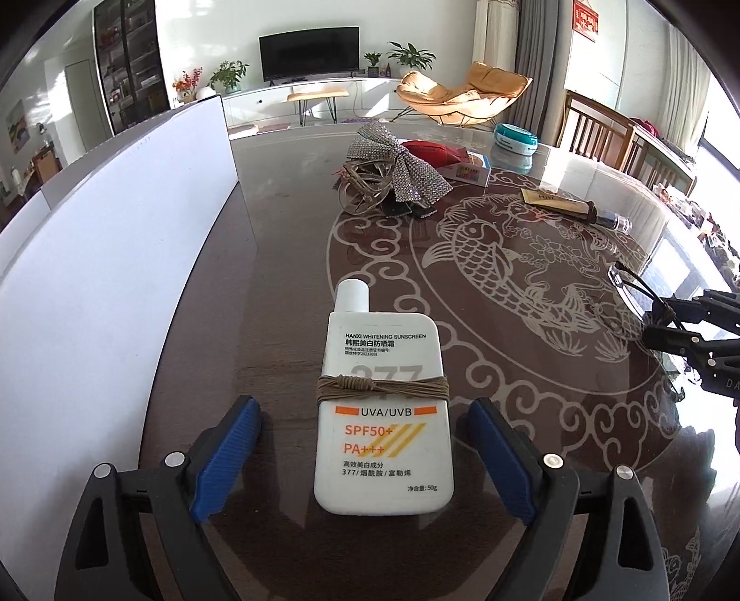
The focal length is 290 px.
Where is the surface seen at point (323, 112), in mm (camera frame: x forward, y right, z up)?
(2138, -394, 1682)

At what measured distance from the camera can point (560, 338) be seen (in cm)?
14.4

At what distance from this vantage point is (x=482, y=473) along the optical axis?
0.321ft

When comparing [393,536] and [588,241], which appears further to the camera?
[588,241]

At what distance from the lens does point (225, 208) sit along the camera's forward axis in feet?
0.763

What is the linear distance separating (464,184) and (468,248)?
0.110 meters

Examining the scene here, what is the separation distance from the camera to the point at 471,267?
179 mm

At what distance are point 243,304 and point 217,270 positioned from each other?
43mm

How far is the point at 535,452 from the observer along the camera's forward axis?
0.222 feet

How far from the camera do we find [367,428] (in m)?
0.087

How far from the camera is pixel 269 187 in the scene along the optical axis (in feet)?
0.841

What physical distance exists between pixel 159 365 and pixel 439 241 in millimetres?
197

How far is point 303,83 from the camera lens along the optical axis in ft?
6.352

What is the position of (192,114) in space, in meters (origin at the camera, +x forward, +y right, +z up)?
(0.155, -0.133, 0.146)

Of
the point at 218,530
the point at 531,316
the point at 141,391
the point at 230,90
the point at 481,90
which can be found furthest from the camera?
the point at 230,90

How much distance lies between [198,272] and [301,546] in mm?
177

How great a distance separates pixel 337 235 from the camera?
199mm

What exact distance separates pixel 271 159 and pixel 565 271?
33.6 cm

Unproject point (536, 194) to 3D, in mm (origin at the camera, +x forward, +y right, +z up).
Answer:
(257, 178, 117)

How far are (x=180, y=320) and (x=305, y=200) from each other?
143 mm

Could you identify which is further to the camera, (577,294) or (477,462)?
(577,294)

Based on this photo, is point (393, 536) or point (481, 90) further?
point (481, 90)

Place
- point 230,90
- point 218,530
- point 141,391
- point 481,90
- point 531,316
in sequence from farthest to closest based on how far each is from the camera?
1. point 230,90
2. point 481,90
3. point 531,316
4. point 141,391
5. point 218,530
